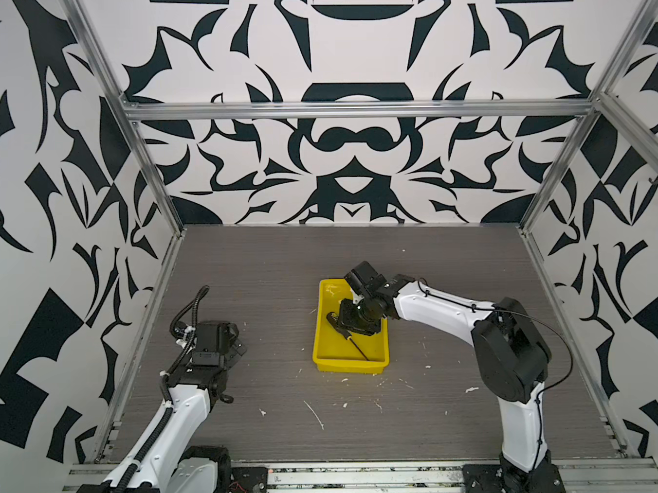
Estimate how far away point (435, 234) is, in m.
1.24
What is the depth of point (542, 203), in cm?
117.4
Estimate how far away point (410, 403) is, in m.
0.87
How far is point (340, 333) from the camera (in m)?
0.96
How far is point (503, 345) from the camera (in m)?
0.52
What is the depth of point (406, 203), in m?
1.22
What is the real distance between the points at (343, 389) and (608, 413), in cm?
64.6
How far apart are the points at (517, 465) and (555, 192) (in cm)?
83.6
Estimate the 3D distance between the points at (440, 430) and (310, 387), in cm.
31.1
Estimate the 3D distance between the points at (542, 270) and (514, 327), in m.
0.73
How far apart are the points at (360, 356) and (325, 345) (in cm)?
9.3
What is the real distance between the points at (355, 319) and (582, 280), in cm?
65.2
